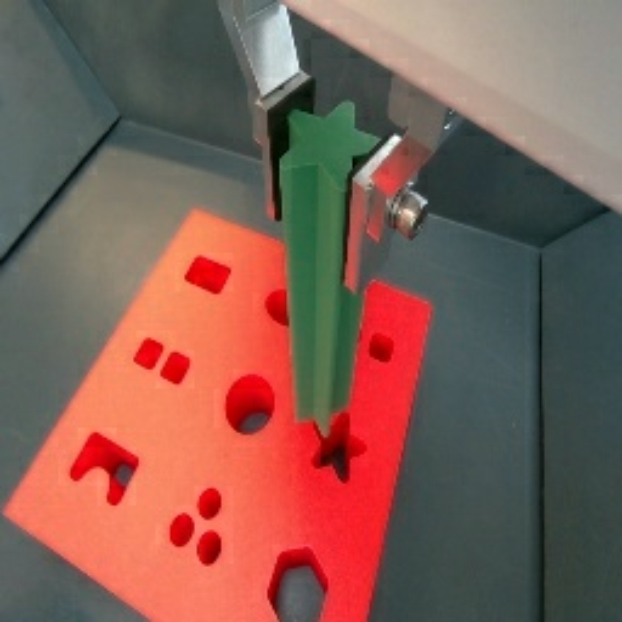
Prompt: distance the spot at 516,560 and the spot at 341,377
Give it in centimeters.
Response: I get 19.3cm.

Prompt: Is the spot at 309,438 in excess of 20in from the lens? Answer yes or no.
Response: No

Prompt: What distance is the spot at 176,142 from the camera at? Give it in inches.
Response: Estimated at 19.2in.

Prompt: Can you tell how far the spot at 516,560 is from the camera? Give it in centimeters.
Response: Roughly 27.4cm from the viewpoint.

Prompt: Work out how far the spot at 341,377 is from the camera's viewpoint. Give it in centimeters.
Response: It's roughly 19.4cm from the lens.

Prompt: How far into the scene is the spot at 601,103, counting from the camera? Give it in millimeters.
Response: Estimated at 57mm.

